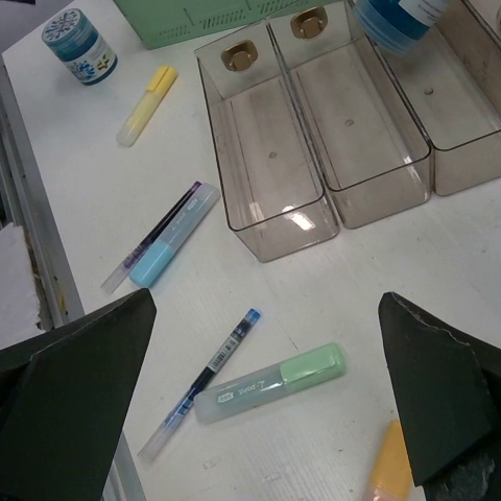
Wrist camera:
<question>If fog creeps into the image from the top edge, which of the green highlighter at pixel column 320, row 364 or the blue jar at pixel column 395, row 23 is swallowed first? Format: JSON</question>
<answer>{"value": "the blue jar"}</answer>
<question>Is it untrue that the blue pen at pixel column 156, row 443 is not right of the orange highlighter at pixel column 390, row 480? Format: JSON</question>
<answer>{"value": "no"}</answer>
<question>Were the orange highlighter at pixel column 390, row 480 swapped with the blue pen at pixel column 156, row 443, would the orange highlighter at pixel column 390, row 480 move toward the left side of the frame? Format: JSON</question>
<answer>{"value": "yes"}</answer>
